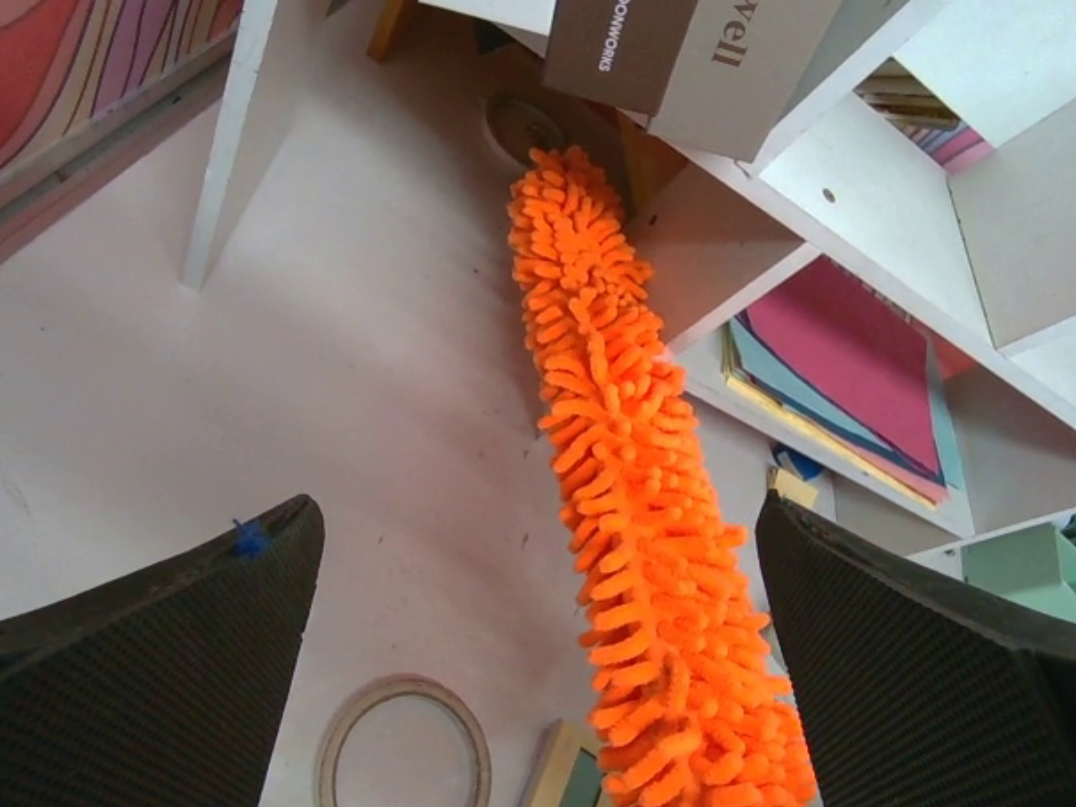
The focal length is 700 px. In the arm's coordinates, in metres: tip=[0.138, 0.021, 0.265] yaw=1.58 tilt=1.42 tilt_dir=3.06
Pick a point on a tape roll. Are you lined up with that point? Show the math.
Tape roll: at (381, 692)
Going straight down, the gripper lands at: (263, 683)
Gap right in the picture ≈ 0.058 m
Gap up in the picture ≈ 0.000 m
Picture right, in the arm's axes = (cos(yaw), sin(yaw)) = (cos(1.58), sin(1.58)) = (-0.009, 1.000)
Picture up, in the arm's axes = (-sin(yaw), cos(yaw)) = (-1.000, -0.009)
Move = gap right * picture right + gap up * picture up = 0.058 * (-0.009, 1.000) + 0.000 * (-1.000, -0.009) = (-0.001, 0.058) m
Target = tip + move = (0.138, 0.021) + (-0.001, 0.058) = (0.137, 0.079) m
Length of the move = sqrt((-0.001)^2 + 0.058^2) = 0.058 m
Lined up (within 0.02 m)? 0.058 >= 0.02, so no
